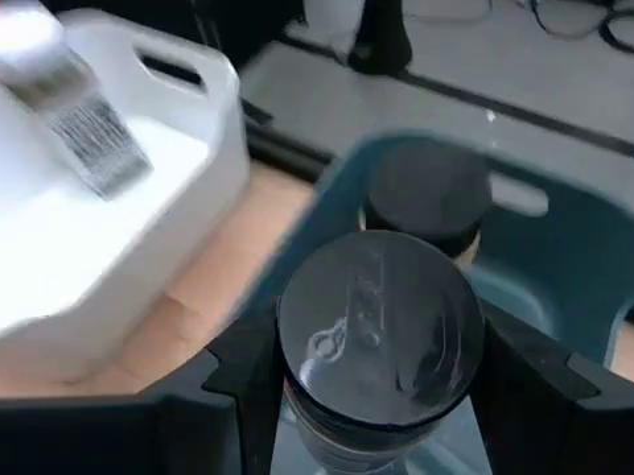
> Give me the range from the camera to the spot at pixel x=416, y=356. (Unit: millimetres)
Around 81 mm
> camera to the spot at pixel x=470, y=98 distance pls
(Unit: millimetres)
Around 1555 mm
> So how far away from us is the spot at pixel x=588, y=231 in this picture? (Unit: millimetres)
Around 190 mm
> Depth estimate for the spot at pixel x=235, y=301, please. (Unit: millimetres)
Around 256 mm
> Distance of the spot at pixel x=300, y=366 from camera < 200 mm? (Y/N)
Y
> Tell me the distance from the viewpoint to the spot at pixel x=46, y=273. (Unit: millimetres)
Around 276 mm
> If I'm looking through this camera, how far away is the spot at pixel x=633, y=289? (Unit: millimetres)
Around 175 mm
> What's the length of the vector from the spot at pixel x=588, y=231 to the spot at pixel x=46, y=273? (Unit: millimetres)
Around 308 mm
